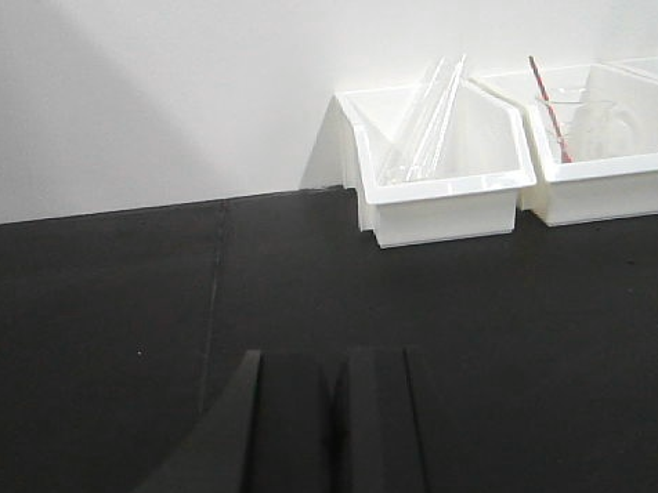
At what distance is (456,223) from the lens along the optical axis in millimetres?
632

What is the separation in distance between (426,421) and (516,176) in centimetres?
53.6

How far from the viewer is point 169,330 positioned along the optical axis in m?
0.534

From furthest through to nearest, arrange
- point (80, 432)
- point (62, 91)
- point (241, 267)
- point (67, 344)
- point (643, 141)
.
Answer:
point (62, 91) → point (643, 141) → point (241, 267) → point (67, 344) → point (80, 432)

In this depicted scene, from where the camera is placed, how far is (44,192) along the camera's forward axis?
0.796m

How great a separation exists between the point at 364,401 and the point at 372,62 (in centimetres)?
71.9

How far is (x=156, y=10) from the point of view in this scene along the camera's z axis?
2.396 feet

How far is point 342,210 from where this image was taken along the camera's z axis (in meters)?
0.742

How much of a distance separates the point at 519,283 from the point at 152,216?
42.8 cm

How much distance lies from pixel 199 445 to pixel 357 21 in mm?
725

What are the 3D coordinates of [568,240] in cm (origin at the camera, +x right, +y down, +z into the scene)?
(21.6, -0.5, 61.5)

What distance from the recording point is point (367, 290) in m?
0.566

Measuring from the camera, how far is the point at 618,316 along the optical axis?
495mm

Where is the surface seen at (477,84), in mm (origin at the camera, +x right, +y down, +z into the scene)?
(168, -183, 765)

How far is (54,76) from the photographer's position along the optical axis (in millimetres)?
745

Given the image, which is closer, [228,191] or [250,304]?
[250,304]

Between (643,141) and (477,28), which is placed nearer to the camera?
(643,141)

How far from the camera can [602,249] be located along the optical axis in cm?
59.4

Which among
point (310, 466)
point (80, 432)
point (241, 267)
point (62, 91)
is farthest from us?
point (62, 91)

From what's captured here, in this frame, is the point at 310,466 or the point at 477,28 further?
the point at 477,28

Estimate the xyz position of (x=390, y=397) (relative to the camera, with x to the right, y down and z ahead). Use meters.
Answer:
(0.009, 0.021, 0.098)

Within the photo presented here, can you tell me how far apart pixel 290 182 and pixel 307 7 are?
20.4 cm

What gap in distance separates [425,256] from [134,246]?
11.71 inches
